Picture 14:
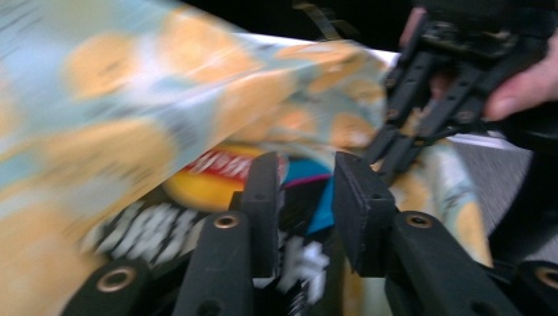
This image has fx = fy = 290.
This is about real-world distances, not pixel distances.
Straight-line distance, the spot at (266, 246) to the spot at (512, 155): one hundred thirty-three centimetres.
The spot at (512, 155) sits one hundred seven centimetres from the camera.
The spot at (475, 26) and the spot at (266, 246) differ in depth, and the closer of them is the spot at (266, 246).
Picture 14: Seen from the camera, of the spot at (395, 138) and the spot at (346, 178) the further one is the spot at (395, 138).
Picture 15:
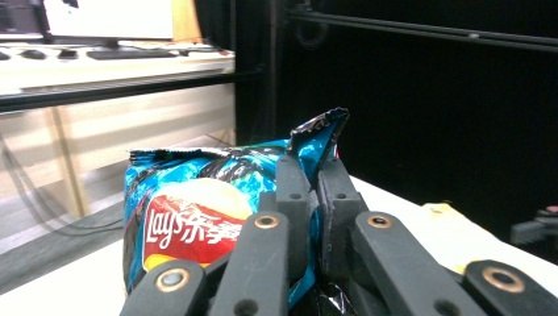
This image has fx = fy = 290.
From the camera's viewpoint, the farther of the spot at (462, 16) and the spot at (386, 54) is the spot at (386, 54).
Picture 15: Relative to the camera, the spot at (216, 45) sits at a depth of two hundred twelve centimetres.
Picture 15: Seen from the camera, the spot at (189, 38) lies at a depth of two hundred seven centimetres.
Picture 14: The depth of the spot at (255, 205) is eight centimetres.
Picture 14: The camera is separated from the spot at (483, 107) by sixteen centimetres.
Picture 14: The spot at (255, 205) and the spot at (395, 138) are fourteen centimetres apart.
